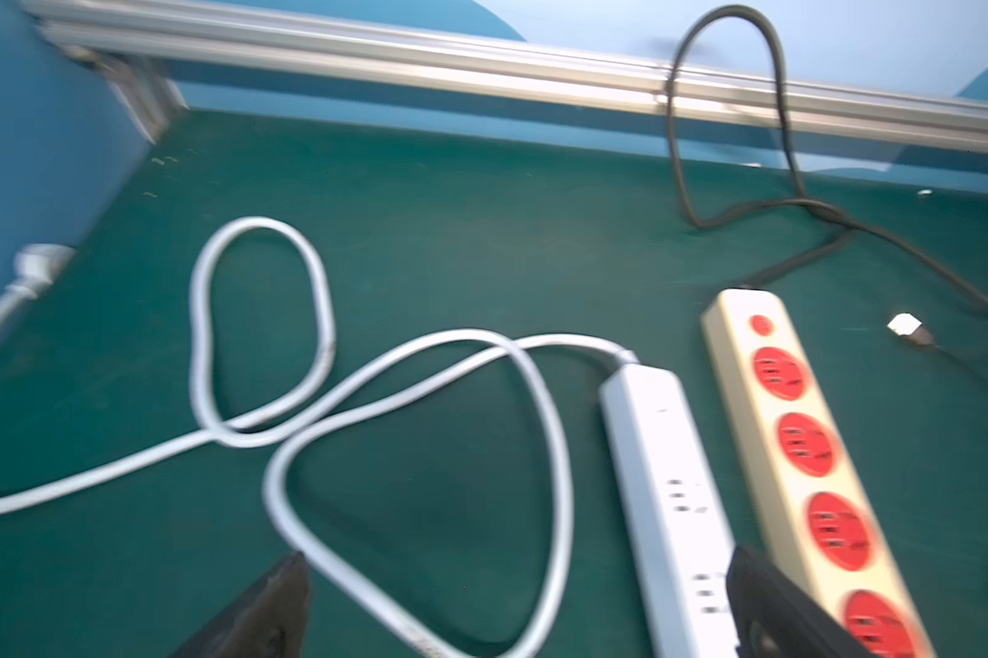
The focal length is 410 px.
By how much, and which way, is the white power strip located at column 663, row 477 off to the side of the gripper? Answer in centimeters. Right by 7.5 cm
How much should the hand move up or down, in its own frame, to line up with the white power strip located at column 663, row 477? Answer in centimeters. Down by 7.5 cm
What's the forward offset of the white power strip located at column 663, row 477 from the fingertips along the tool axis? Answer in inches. 3.7 in
